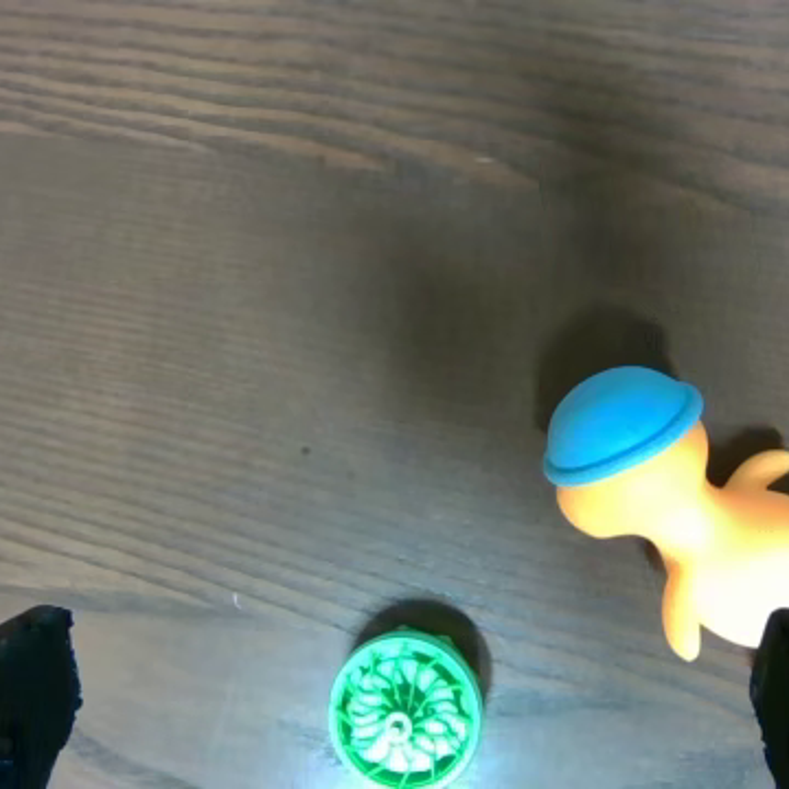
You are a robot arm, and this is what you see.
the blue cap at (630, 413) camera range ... 0.213 metres.
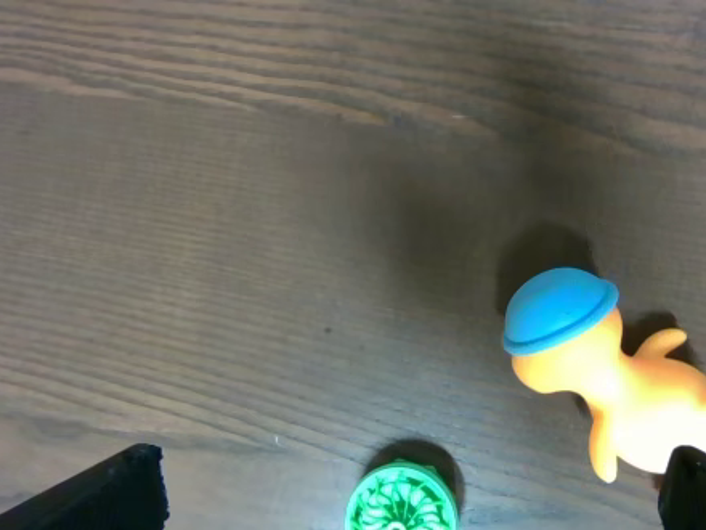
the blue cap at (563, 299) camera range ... 0.213 metres.
